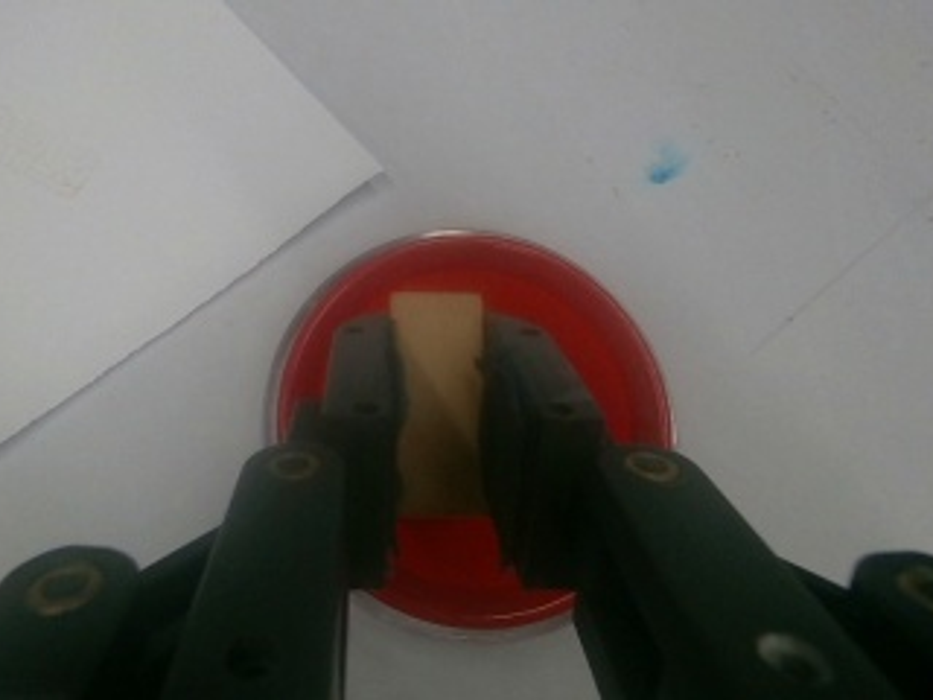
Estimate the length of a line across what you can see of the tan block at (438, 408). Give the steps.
Actual span ≈ 3.4 cm
Edge pixels: (437, 292), (440, 517)
Span in pixels = √((440 - 437)² + (517 - 292)²) = 225 px
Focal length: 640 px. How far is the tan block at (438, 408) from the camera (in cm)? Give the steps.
Distance = focal length · actual span / span in pixels = 640 · 3.4 / 225 = 9.7 cm
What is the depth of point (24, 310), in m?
0.134
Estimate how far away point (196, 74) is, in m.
0.155
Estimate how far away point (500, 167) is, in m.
0.152
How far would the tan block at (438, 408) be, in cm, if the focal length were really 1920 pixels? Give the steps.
Distance = focal length · actual span / span in pixels = 1920 · 3.4 / 225 = 29.0 cm
